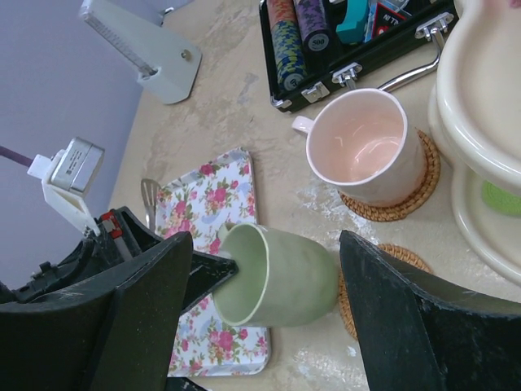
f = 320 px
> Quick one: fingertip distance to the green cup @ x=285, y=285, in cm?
roughly 11.2 centimeters
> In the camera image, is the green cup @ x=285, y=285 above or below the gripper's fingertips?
In the camera image, the green cup @ x=285, y=285 is below the gripper's fingertips.
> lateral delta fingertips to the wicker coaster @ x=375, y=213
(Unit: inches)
4.5 inches to the right, more or less.
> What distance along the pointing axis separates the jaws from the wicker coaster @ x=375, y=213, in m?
Estimated 0.119 meters.
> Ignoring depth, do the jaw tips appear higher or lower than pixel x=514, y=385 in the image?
The jaw tips are higher in the image.
